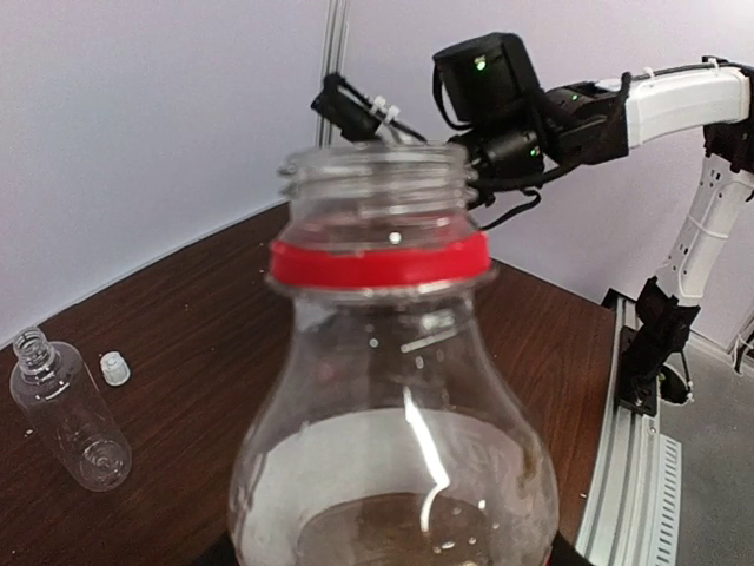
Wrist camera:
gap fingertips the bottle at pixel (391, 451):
42 mm
